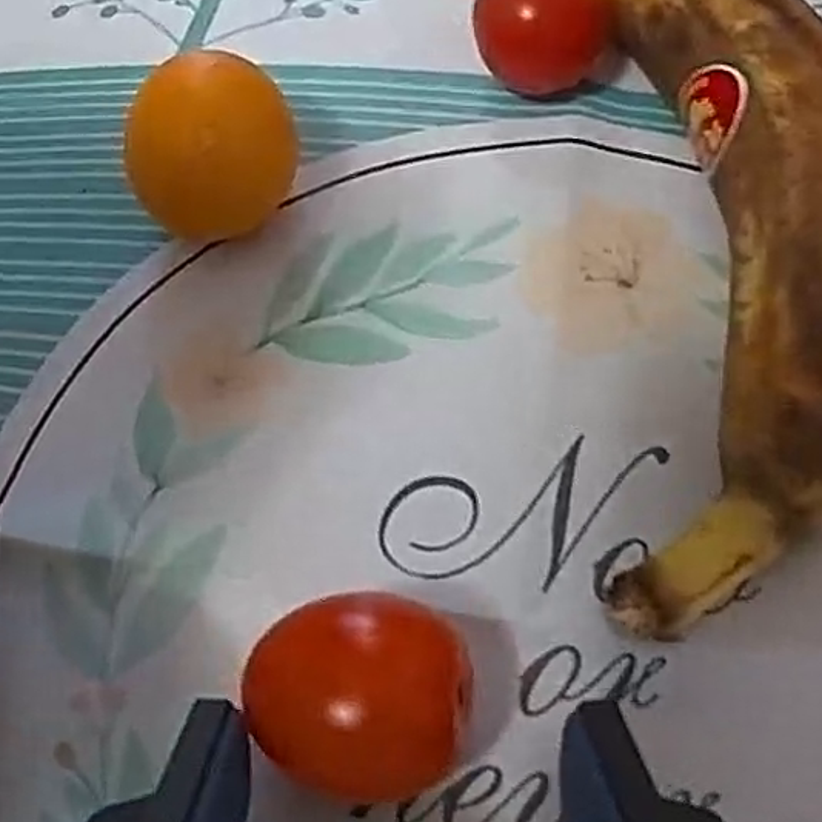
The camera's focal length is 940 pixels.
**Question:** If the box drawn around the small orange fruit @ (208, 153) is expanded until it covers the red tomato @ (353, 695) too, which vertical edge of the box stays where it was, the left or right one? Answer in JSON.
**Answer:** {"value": "left"}

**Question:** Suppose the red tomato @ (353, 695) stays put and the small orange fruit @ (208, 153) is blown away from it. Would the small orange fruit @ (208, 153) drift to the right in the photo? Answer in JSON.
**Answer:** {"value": "no"}

